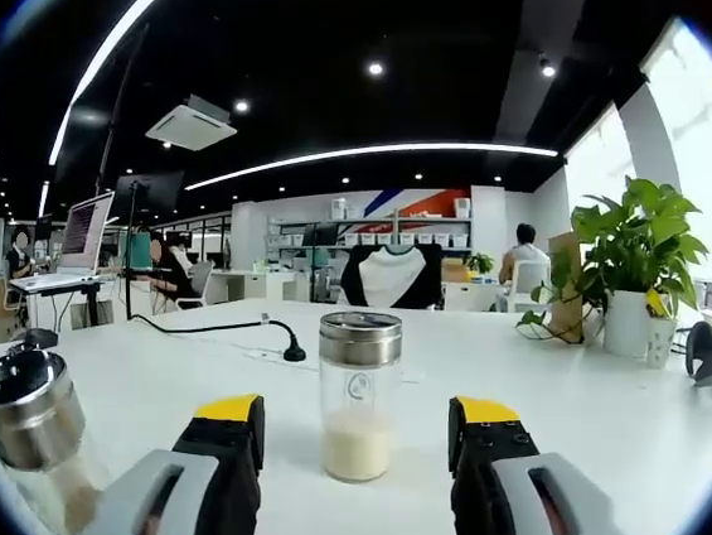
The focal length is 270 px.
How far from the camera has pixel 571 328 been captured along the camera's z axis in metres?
0.437

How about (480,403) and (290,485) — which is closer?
(480,403)

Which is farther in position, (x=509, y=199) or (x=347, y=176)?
(x=347, y=176)

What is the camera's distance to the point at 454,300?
2.412 metres

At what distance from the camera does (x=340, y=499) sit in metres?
0.128

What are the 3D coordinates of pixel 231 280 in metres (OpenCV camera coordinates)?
(-1.833, 0.180, 3.614)

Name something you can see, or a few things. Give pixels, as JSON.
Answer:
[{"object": "white table", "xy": [611, 444]}]

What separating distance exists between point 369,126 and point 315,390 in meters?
3.853

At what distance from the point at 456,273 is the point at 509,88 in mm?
2246

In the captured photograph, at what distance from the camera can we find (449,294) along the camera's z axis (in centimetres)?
242.9

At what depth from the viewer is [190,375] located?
300mm

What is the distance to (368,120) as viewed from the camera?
10.821 feet

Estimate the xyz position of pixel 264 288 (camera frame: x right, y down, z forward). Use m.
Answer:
(-1.175, 0.258, 3.257)

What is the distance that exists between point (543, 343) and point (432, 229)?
4554mm

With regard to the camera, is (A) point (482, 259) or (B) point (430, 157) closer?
(A) point (482, 259)

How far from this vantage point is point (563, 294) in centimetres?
45.2

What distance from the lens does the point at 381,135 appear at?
3.699 meters

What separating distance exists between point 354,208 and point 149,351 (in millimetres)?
5254
